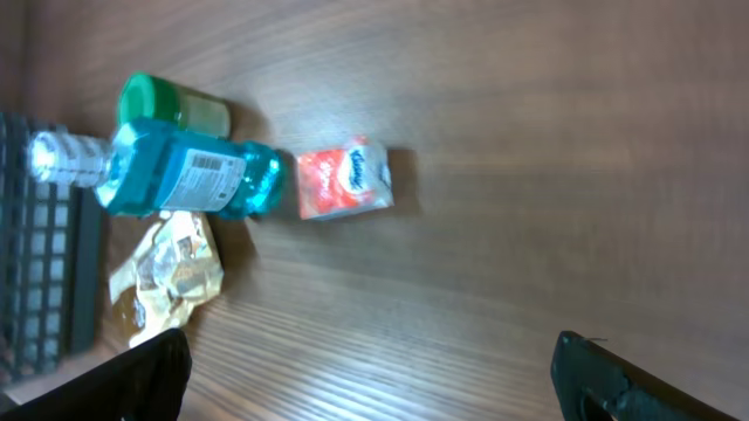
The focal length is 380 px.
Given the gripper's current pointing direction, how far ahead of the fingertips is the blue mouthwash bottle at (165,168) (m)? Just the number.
0.191
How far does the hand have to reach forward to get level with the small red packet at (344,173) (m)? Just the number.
0.188
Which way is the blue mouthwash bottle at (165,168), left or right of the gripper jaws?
left
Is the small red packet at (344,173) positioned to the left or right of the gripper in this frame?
left
